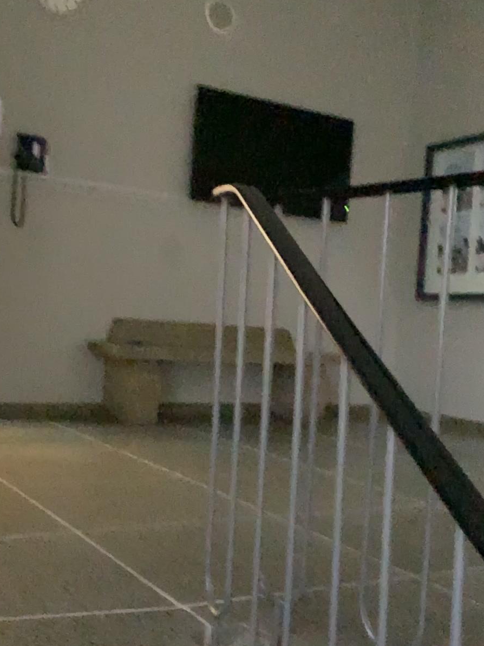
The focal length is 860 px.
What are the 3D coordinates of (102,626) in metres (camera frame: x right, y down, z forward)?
(-0.28, 0.62, 1.74)

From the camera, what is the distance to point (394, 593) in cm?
206

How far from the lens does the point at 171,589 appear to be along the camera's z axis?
2.02 meters

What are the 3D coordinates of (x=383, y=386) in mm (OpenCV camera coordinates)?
(174, 78, 1056)

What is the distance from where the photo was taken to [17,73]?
198 inches

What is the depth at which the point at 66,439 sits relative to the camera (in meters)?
4.16

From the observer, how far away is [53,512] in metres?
2.68

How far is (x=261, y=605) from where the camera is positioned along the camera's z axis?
1901mm

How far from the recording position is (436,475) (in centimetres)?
97

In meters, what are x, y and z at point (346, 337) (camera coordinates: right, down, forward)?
(0.14, 0.02, 1.11)

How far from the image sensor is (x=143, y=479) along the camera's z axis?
3.32 metres

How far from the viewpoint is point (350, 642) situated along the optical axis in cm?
190
